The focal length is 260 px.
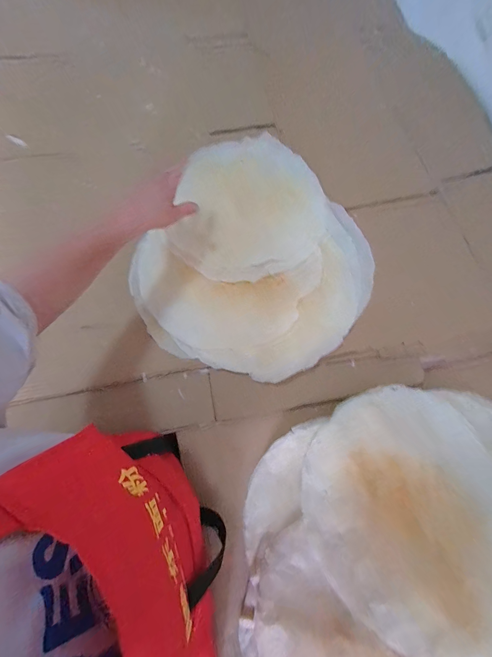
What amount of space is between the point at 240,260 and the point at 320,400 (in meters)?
0.308

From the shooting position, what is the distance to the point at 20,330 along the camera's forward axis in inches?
10.73

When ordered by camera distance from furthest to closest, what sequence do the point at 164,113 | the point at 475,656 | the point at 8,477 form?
the point at 164,113 → the point at 475,656 → the point at 8,477

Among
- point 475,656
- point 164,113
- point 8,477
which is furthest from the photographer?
point 164,113

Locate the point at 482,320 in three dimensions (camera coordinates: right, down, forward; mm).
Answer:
(451, -15, 493)

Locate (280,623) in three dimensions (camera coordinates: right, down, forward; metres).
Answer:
(0.051, 0.440, 0.386)

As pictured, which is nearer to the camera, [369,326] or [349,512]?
[349,512]

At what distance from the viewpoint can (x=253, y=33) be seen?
0.945 metres

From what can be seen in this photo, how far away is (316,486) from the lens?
0.433 metres

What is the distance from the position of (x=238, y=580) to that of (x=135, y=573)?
295 mm

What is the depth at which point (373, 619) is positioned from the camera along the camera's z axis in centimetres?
36.9

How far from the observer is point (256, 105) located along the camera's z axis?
91.6 cm

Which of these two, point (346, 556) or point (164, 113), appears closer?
point (346, 556)

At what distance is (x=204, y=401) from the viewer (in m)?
0.471

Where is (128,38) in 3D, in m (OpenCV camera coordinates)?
(-0.369, -0.912, 0.813)

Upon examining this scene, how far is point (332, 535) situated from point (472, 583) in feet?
0.652

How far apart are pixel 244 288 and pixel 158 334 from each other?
18.5 centimetres

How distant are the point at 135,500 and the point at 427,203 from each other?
739 millimetres

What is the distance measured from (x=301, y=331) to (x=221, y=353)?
15.3 cm

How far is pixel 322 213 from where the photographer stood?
0.524 metres

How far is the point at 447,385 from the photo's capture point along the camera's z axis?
49.3cm

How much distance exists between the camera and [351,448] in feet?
1.446
